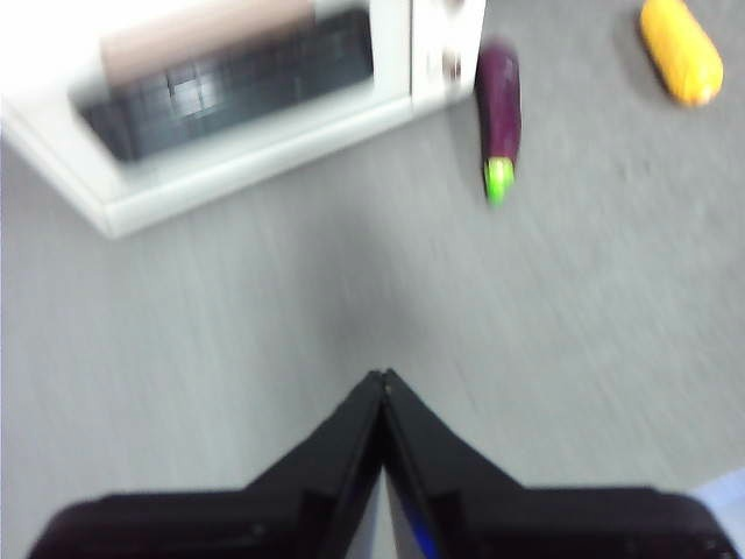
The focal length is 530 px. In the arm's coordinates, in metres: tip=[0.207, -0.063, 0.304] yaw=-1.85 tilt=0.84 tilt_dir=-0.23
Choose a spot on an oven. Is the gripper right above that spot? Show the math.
Oven: pixel (233, 93)
Going straight down, the gripper lands at: (408, 510)
Offset right in the image ≈ -0.123 m
Offset up in the image ≈ 0.287 m
Image right, in the arm's axes = (cos(yaw), sin(yaw)) = (cos(-1.85), sin(-1.85)) = (-0.276, -0.961)
Image up, in the arm's axes = (-sin(yaw), cos(yaw)) = (0.961, -0.276)
Move = offset right × image right + offset up × image up = -0.123 × (-0.276, -0.961) + 0.287 × (0.961, -0.276) = (0.310, 0.039) m
New position = tip + move = (0.207, -0.063) + (0.310, 0.039) = (0.517, -0.024) m
Length of the move = √(0.310² + 0.039²) = 0.312 m
Lined up (within 0.02 m)? 0.312 ≥ 0.02, so no
